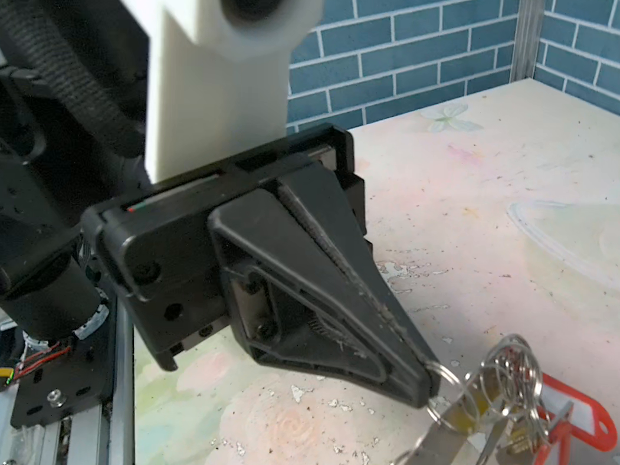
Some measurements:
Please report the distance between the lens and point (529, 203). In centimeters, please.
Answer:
Roughly 44.0 centimeters.
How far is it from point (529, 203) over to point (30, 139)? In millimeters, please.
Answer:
My estimate is 446 millimeters.
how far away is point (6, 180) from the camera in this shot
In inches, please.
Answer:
It's roughly 7.9 inches from the lens.
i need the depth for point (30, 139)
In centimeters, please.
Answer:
Roughly 19.5 centimeters from the viewpoint.
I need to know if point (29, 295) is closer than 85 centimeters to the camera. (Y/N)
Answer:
Y
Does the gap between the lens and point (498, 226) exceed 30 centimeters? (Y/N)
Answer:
Y
